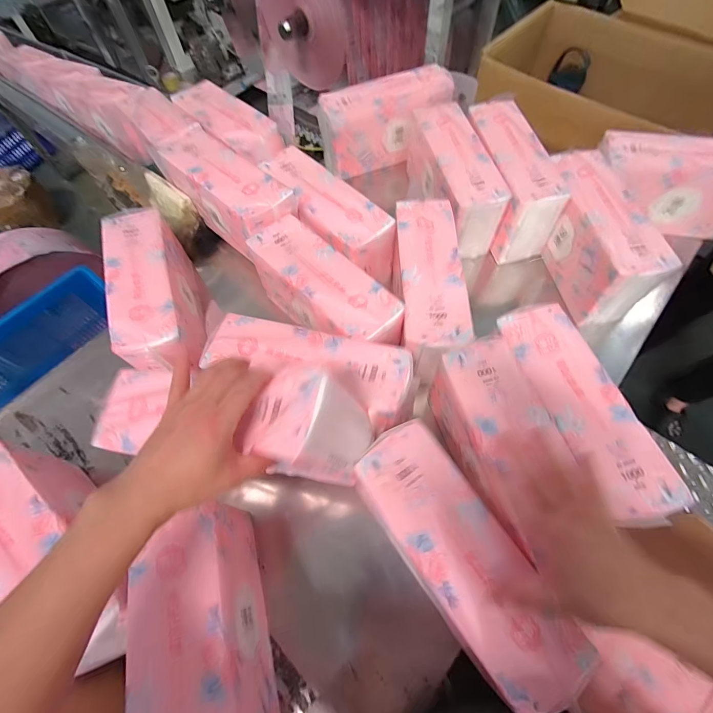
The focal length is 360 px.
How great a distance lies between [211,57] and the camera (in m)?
2.141

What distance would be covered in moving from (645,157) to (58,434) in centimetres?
102.5

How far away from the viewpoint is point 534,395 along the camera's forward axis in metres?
0.416

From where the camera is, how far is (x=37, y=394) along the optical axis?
1.908 ft

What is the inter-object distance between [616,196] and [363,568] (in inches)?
25.35

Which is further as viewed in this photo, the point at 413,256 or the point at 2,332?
the point at 2,332

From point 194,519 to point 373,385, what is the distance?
0.235m

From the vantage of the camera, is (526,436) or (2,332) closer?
(526,436)

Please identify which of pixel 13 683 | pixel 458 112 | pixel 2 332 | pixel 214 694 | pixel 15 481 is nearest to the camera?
pixel 13 683

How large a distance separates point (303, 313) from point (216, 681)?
420mm

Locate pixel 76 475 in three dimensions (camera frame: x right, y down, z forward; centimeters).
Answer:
(-37.8, 16.0, 49.0)

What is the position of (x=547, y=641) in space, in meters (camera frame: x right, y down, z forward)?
(0.165, 0.245, 0.313)

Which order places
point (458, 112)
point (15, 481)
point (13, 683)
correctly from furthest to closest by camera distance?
point (458, 112)
point (15, 481)
point (13, 683)

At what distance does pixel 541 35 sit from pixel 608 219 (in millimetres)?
769

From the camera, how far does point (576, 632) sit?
318mm

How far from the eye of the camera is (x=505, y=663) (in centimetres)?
30.6

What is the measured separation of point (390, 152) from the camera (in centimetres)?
75.8

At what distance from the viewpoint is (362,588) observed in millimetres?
453

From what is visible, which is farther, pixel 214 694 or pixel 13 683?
pixel 214 694

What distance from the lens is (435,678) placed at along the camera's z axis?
0.401 m

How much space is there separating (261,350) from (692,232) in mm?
790

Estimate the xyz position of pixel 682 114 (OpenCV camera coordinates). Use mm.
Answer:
(779, -579, 868)

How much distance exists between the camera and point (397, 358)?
448 mm
